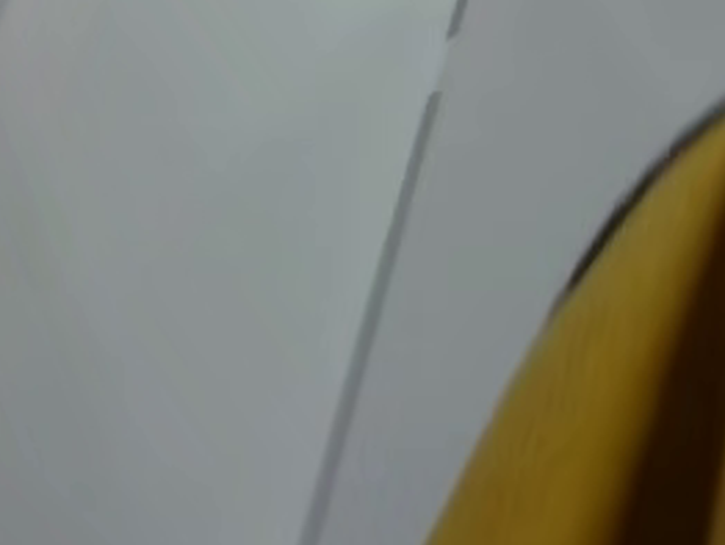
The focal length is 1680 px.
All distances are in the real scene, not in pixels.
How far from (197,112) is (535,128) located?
30.5 centimetres

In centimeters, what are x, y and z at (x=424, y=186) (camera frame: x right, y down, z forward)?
(4.0, -5.5, 107.7)

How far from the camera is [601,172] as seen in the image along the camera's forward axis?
1.05 meters

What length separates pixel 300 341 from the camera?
0.96 m

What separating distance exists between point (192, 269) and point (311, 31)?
18.5 centimetres

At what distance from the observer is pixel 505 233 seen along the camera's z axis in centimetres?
104.1

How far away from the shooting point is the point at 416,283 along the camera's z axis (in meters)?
1.04

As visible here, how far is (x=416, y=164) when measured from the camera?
3.572 feet

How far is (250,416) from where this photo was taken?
0.92 metres

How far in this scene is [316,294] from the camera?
3.221 feet

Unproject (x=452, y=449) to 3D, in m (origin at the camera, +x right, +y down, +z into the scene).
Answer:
(0.052, 0.102, 0.971)

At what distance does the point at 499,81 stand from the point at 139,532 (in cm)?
43.3

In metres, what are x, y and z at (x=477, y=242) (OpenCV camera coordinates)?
(0.071, -0.019, 1.043)

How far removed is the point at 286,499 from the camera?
95.4 cm

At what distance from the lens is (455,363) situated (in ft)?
3.29

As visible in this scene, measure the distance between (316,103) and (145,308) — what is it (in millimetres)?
213

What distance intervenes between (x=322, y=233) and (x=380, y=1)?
0.534 ft

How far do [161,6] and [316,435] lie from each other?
0.30 m
